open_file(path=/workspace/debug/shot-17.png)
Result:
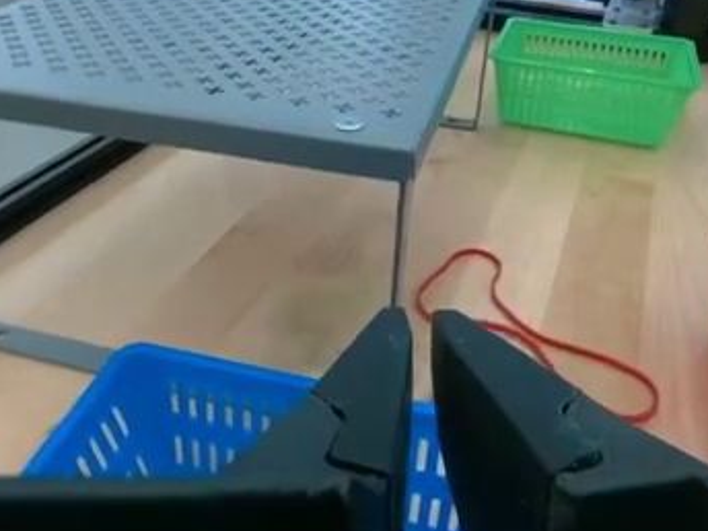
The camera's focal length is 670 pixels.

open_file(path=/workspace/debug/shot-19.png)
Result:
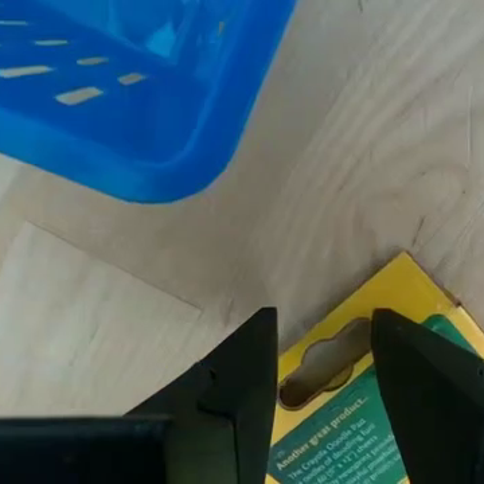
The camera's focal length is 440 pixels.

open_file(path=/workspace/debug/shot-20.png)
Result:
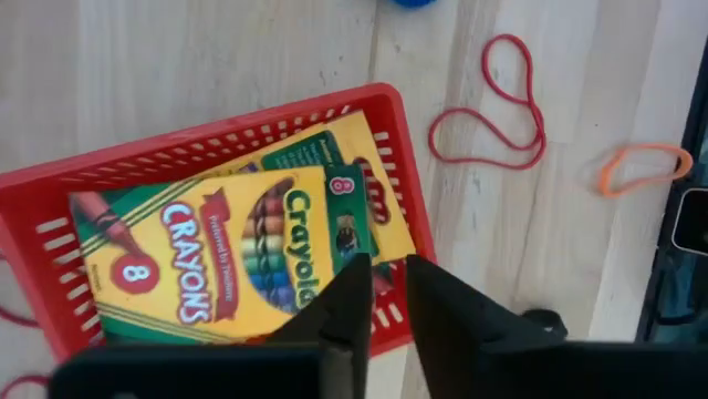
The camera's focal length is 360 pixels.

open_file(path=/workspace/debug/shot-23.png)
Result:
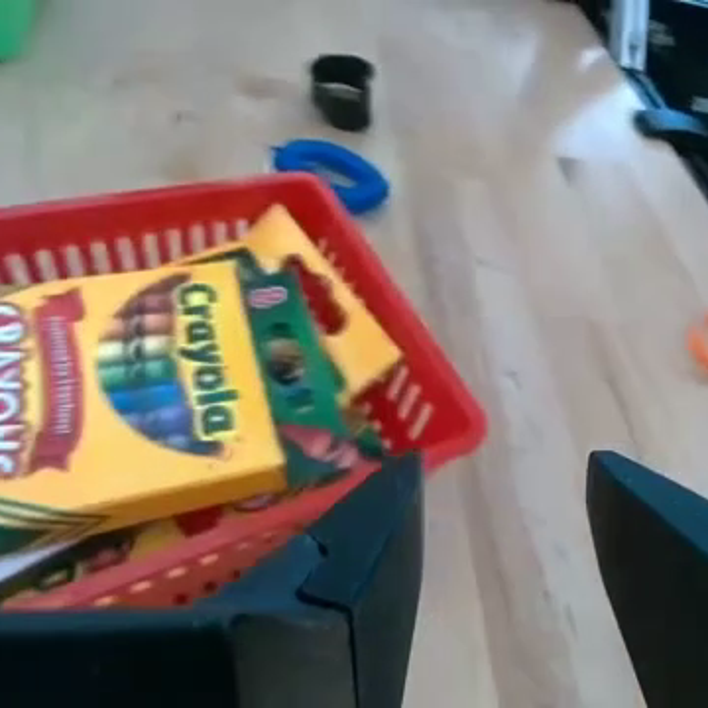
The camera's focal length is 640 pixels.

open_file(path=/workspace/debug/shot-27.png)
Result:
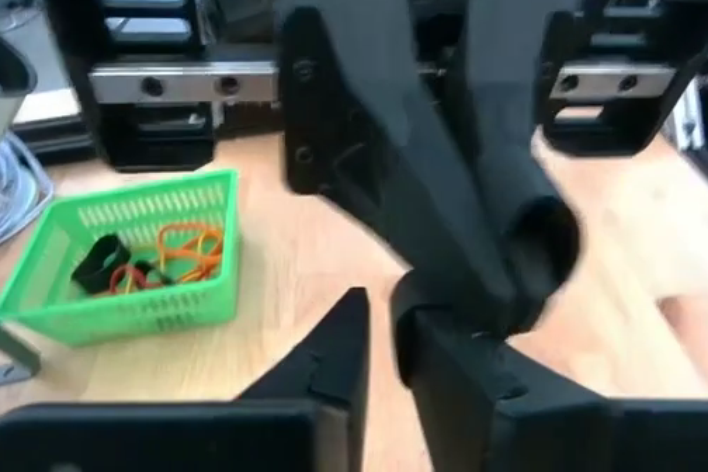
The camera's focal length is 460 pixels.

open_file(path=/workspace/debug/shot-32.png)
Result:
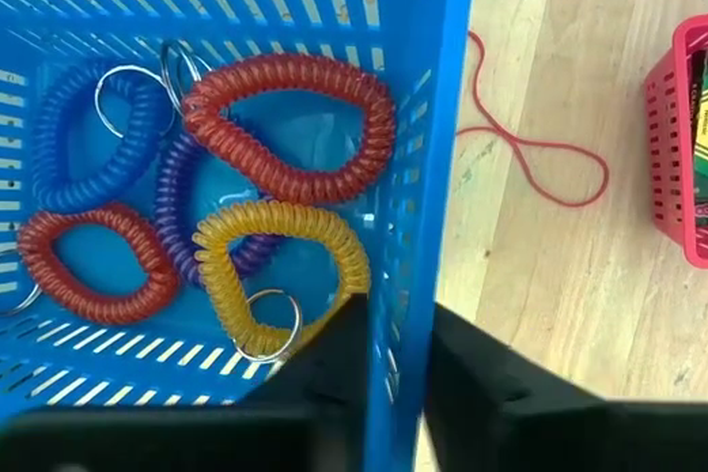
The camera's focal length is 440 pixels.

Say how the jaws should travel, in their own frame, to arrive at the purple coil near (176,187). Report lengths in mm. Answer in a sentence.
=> You'd move 88 mm left, 7 mm up and 96 mm forward.
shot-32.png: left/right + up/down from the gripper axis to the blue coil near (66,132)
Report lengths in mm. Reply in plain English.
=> 146 mm left and 29 mm up to line up with the blue coil near (66,132).
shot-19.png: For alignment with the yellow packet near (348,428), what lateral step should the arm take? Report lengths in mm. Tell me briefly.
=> 6 mm right.
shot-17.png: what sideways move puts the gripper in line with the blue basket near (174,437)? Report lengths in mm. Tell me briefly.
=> Roughly 79 mm left for the blue basket near (174,437).
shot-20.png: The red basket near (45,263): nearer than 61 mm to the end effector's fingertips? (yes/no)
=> no
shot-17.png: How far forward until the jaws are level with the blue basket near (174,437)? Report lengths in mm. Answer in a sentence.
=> The blue basket near (174,437) is 104 mm ahead.
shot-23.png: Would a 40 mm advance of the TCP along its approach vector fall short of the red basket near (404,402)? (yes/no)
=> yes
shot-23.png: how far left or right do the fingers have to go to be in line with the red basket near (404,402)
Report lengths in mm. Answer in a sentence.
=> It's 23 mm left.
